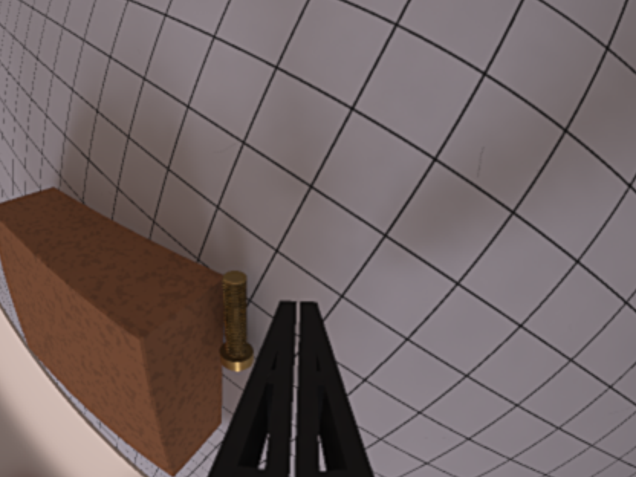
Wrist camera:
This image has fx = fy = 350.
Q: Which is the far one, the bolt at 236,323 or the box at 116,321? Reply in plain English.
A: The bolt is the farther one.
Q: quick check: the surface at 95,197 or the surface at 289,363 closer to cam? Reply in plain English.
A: The nearer one is the surface at 289,363.
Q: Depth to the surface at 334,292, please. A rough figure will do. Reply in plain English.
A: It's about 0.10 meters away.
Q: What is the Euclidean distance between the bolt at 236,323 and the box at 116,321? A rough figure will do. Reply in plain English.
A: ~0.04 meters
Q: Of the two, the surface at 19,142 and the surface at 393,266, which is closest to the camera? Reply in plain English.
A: The surface at 393,266, I think.
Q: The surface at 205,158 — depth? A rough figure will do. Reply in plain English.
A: It's 0.10 meters away.
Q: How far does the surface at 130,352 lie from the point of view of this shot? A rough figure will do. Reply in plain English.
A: Around 0.09 meters.
